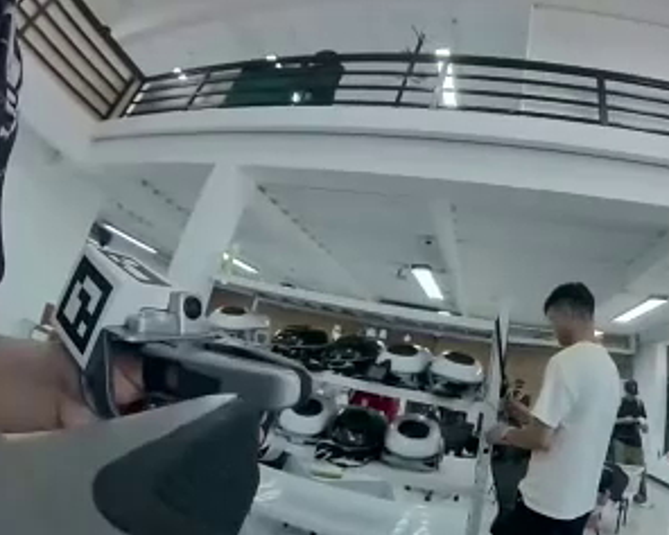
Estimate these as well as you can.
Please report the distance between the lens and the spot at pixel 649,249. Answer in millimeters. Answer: Looks like 2399 millimeters.
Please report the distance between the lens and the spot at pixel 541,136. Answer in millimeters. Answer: Looks like 1842 millimeters.
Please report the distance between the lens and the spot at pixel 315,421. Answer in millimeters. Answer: Looks like 2189 millimeters.
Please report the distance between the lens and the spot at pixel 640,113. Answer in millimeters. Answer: Looks like 1846 millimeters.
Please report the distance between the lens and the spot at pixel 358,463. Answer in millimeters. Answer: Looks like 1898 millimeters.
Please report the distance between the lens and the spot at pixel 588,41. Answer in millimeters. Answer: Looks like 2418 millimeters.
